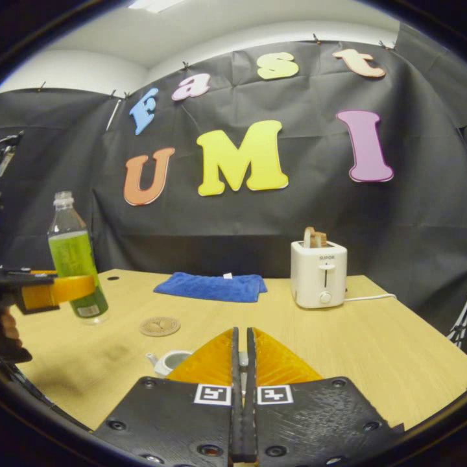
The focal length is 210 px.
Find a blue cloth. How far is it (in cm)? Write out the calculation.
Pixel: (209, 287)
Edge pixels: (159, 285), (266, 288)
Apparent span = √((266 - 159)² + (288 - 285)²) = 107 px
Physical span ≈ 36.3 cm
Depth = focal length × physical span / apparent span = 210 × 36.3 / 107 = 71.2 cm
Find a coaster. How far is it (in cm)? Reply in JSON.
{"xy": [157, 326], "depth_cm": 42.2}
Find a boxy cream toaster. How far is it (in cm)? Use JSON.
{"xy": [319, 263], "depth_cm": 47.4}
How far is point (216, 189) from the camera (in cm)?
81.6
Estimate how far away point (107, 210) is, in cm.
107.8
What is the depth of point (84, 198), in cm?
109.0
